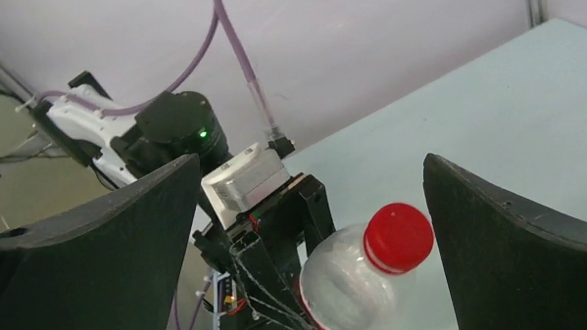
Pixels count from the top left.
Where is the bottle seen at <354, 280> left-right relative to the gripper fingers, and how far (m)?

Right 0.026 m

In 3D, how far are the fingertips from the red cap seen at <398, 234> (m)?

About 0.073 m

